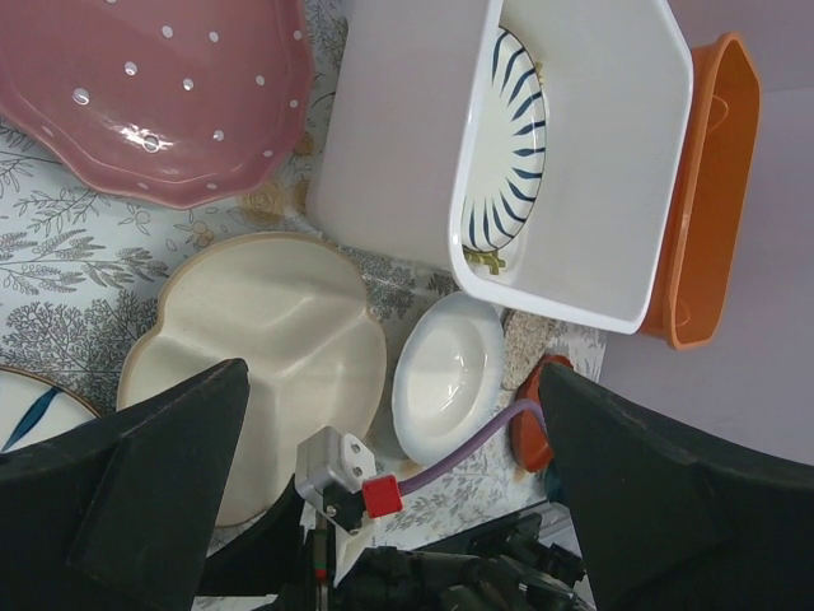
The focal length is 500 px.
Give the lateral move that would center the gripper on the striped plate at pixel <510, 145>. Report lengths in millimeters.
Right by 114mm.

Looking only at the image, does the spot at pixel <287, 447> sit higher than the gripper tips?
No.

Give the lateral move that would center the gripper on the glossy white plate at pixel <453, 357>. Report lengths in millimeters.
Right by 62mm.

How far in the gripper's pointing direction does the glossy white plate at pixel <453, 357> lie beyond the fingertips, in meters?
0.233m.

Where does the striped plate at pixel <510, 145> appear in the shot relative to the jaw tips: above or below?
Above.

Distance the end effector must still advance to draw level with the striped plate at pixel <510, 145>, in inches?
14.4in.

